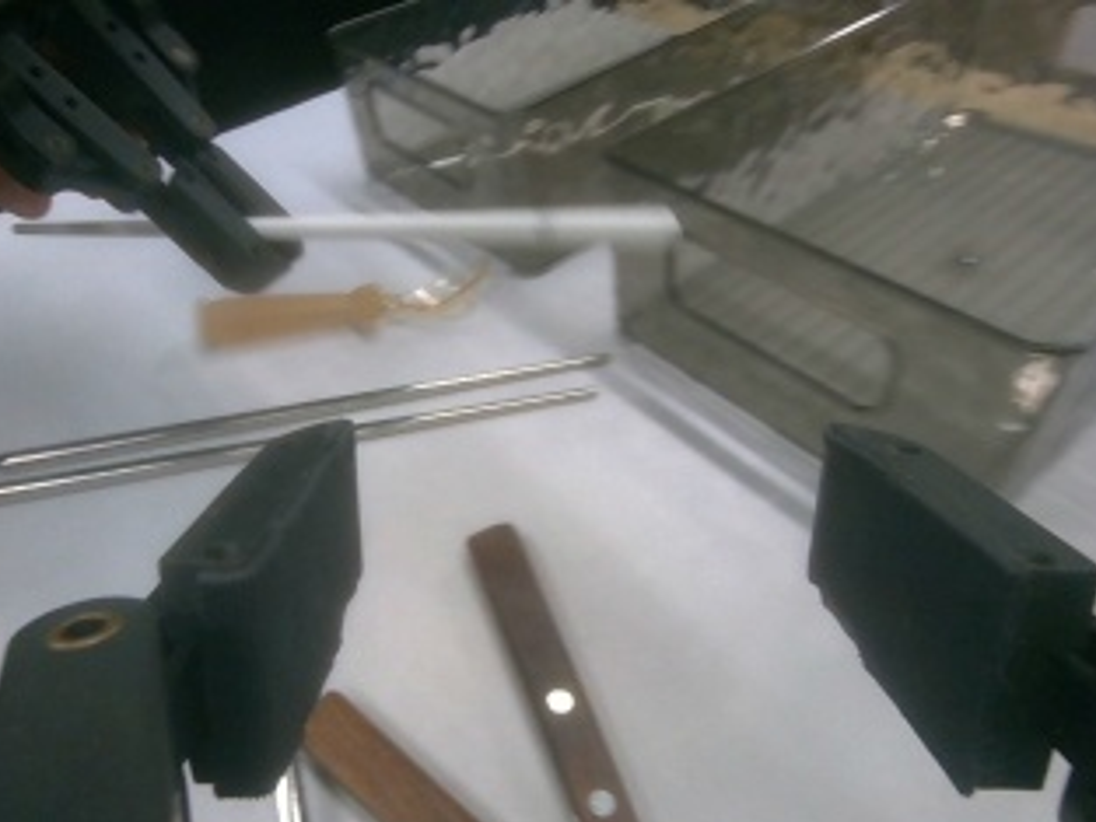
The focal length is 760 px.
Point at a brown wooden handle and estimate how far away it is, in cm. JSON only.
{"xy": [274, 316], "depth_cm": 32.8}
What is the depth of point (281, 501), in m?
0.079
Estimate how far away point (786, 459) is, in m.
0.253
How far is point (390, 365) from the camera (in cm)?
31.2
